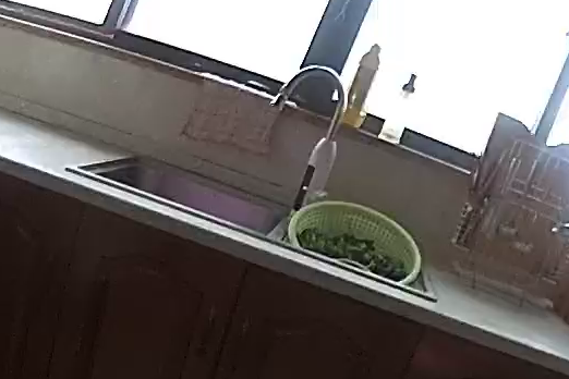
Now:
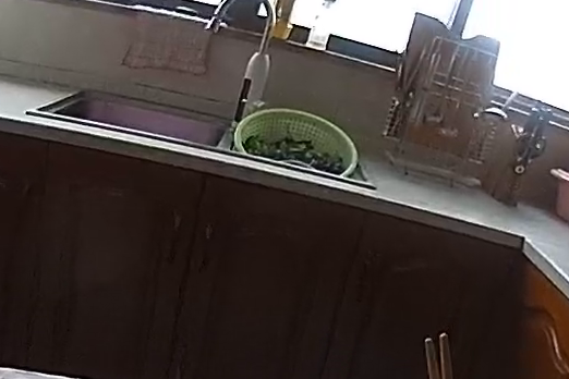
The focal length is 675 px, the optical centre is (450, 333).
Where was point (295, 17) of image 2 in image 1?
[369, 105]
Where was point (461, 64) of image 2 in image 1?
[542, 173]
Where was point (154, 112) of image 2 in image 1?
[208, 189]
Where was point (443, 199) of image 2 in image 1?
[509, 320]
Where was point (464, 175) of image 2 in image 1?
[536, 296]
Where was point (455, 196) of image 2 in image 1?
[523, 318]
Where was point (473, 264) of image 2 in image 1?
out of view
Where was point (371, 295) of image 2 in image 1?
out of view
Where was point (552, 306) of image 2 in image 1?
out of view
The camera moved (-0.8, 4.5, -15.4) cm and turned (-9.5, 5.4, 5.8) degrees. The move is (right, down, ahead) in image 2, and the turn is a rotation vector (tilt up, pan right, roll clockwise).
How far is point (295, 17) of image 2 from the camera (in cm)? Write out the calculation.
Match in image 1: (369, 105)
Lens distortion: too large to triangulate
Depth by eye ≈ 171.5 cm
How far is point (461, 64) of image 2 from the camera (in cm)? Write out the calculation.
Match in image 1: (542, 173)
Lens distortion: too large to triangulate
Depth by eye ≈ 171.9 cm
